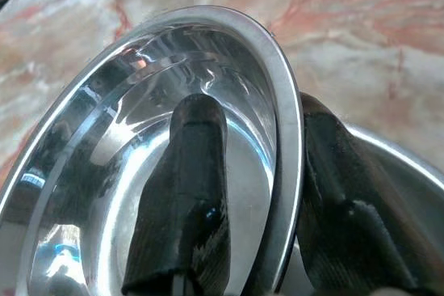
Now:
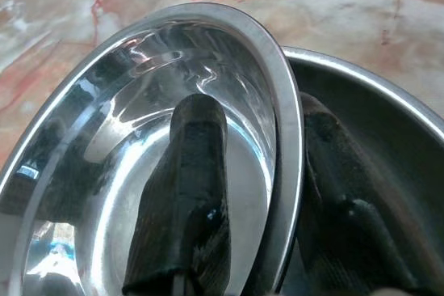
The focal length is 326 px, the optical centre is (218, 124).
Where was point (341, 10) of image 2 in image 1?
[346, 64]
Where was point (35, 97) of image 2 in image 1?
hidden
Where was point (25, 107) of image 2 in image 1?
hidden
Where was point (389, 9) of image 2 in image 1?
[392, 62]
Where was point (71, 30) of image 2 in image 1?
hidden
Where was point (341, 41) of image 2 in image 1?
[349, 96]
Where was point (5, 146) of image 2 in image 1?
hidden
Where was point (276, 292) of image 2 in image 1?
on the gripper
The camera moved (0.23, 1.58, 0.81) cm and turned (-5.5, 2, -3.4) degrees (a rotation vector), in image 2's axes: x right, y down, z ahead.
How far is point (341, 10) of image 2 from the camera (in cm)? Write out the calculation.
In image 1: (346, 64)
Lens distortion: small
Without the rotation = (346, 64) rotated by (5.5, -2, 3.4) degrees = (340, 40)
Disparity in y = 40 − 10 = 30 px
Pixels from centre = 40 − 124 = -84 px
Depth = (focal length × move down − pixels from centre × move ahead) / disparity = (326 × 1.58 − (-84) × 0.81) / 30 = (515.08 − (-68.04)) / 30 = 583.12 / 30 = 19.4 cm
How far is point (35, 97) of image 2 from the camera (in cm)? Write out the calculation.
In image 1: hidden, so can't triangulate
Depth by eye ≈ 24.6 cm
